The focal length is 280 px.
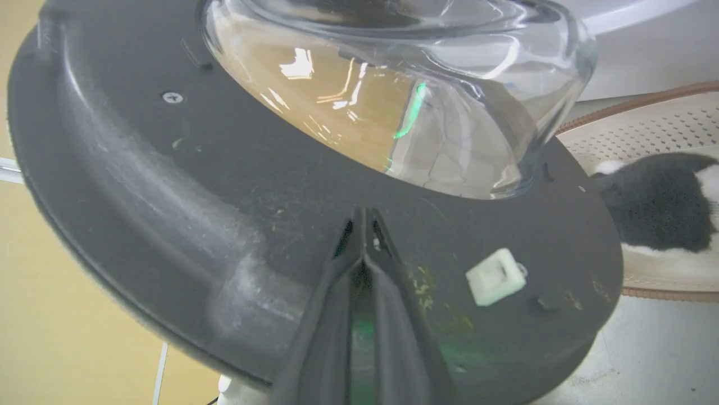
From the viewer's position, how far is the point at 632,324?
1.316ft

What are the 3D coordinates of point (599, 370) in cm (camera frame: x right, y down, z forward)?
(38.5, 27.2, 42.1)

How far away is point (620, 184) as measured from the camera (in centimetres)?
34.0

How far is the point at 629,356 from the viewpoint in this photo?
0.394 meters

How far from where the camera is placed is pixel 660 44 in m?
0.301

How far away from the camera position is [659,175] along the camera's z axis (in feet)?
0.996

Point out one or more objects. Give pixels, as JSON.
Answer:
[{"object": "glass bowl", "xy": [394, 84]}]

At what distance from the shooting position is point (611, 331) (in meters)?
0.421

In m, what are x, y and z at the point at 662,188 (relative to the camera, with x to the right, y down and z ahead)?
(0.347, -0.013, 0.300)

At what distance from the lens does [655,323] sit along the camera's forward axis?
376mm

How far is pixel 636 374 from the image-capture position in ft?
1.252
